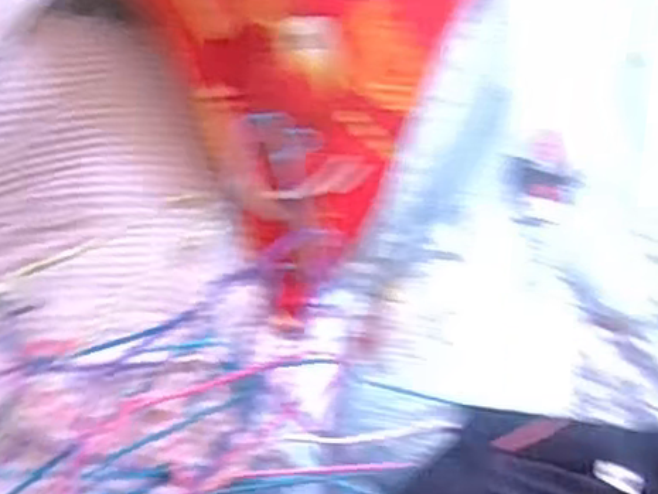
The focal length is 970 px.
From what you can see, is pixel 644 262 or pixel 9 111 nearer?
pixel 9 111

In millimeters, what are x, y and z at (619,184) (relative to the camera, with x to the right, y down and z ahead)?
(306, -63, 1062)

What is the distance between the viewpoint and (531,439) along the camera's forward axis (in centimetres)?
89.4

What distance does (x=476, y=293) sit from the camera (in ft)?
3.15

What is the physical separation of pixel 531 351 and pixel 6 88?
56.0 cm

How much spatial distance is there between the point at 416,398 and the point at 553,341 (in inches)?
6.47

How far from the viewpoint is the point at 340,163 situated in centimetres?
91.2

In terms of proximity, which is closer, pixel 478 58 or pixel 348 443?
pixel 348 443

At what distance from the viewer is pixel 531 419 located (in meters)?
0.91

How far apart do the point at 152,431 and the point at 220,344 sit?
3.84 inches

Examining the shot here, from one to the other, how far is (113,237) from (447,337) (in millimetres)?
329

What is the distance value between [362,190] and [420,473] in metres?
0.27

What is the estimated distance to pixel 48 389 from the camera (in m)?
0.80

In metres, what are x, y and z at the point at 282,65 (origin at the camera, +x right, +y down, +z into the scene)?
(-0.044, -0.162, 0.906)

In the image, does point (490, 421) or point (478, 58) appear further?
point (478, 58)

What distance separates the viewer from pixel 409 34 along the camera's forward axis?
97.0 centimetres

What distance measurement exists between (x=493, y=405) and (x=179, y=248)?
1.076ft

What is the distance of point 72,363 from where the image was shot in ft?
2.64

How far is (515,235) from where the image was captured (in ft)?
3.30

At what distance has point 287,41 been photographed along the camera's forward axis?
903 mm

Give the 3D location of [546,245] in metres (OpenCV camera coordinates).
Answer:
(0.225, 0.001, 1.029)
